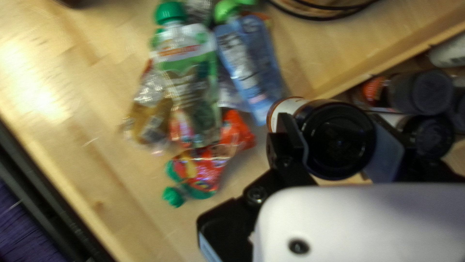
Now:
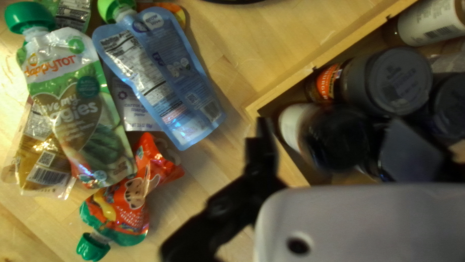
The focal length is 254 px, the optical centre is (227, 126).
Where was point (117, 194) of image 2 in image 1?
[204, 155]
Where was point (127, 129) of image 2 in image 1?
[219, 105]
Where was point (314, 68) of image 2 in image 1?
[372, 76]
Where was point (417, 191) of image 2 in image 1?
on the gripper
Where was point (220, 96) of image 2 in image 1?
[286, 89]
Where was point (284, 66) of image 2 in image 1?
[338, 71]
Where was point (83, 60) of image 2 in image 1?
[205, 49]
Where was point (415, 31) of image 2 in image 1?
[443, 57]
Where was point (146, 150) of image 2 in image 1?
[235, 122]
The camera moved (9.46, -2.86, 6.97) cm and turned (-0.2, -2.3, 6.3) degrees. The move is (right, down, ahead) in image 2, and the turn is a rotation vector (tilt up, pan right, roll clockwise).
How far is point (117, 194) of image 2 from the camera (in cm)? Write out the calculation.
In image 1: (204, 155)
Lens distortion: small
With the camera's turn undone = (204, 155) rotated by (0.2, 2.3, -6.3) degrees = (217, 156)
Disparity in x = 217 - 117 = 100 px
Pixels from centre = 217 - 227 = -10 px
Depth = (focal length · move right - pixels from centre · move ahead) / disparity = (254 · 9.46 - (-10) · 6.97) / 100 = (2402.84 - (-69.7)) / 100 = 2472.54 / 100 = 24.7 cm
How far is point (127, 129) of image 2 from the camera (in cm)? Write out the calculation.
In image 1: (219, 105)
Lens distortion: small
With the camera's turn undone = (219, 105) rotated by (0.2, 2.3, -6.3) degrees = (227, 105)
Disparity in x = 227 - 127 = 100 px
Pixels from centre = 227 - 227 = 0 px
Depth = (focal length · move right - pixels from centre · move ahead) / disparity = (254 · 9.46 - 0 · 6.97) / 100 = (2402.84 - 0) / 100 = 2402.84 / 100 = 24.0 cm
